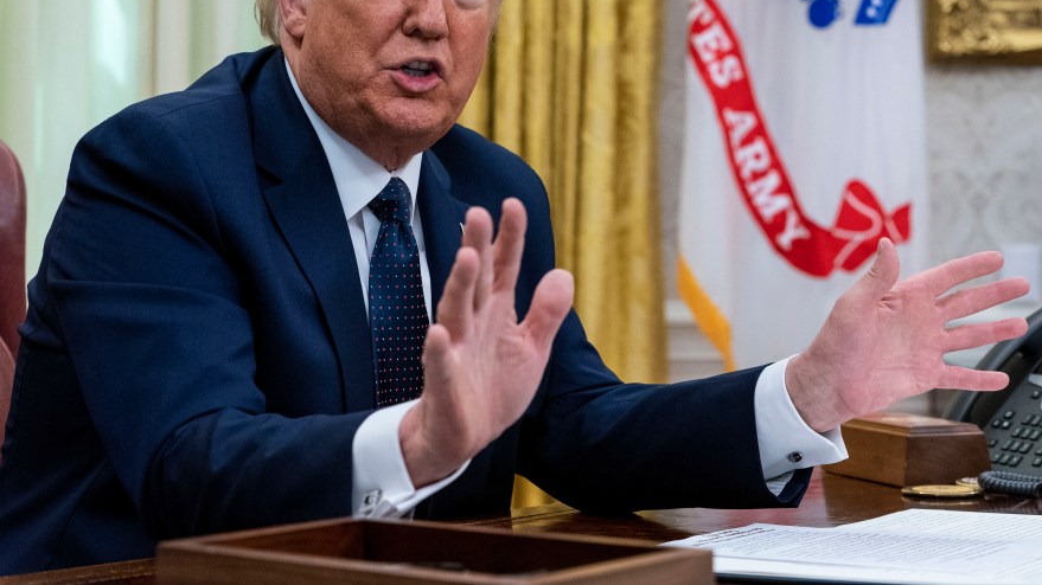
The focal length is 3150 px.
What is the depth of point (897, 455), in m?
2.624
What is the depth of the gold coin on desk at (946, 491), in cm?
255.1
